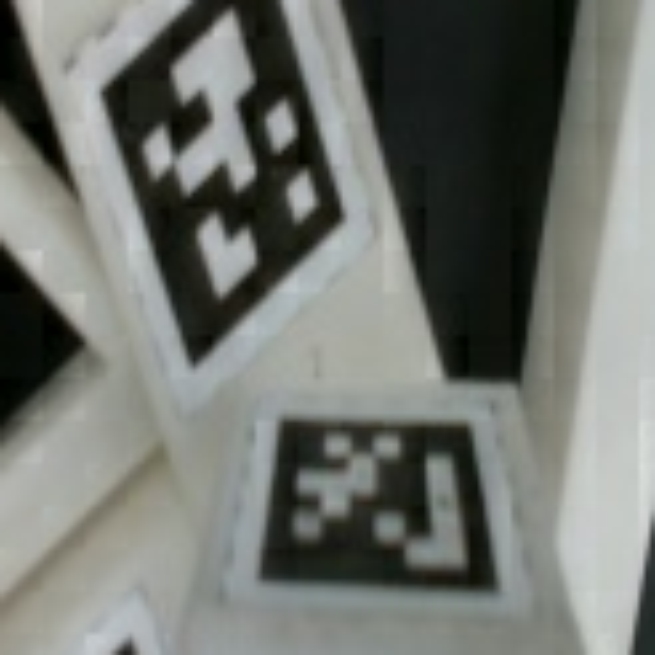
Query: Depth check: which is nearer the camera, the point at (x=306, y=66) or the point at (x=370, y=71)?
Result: Of the point at (x=306, y=66) and the point at (x=370, y=71), the lower depth value goes to the point at (x=306, y=66).
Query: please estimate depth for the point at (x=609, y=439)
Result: In camera coordinates, the point at (x=609, y=439) has a depth of 182 mm.
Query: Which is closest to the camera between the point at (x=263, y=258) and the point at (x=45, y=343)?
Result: From the camera's viewpoint, the closer of the point at (x=263, y=258) and the point at (x=45, y=343) is the point at (x=263, y=258).
